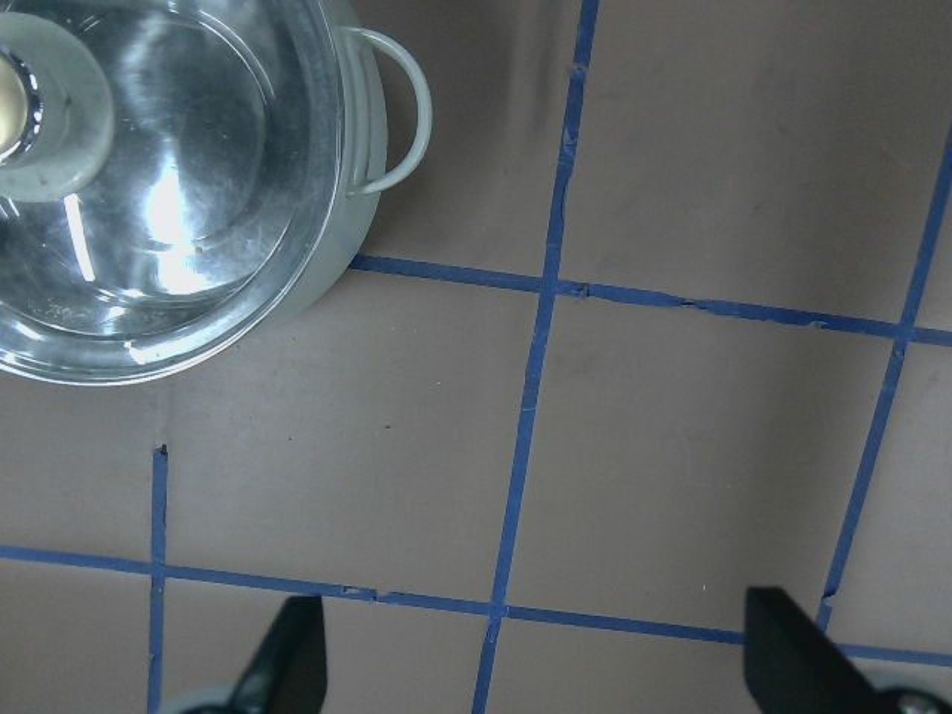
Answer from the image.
**Question:** What about the lid at 170,127, within 600 mm of the jaw tips?
**Answer:** Yes.

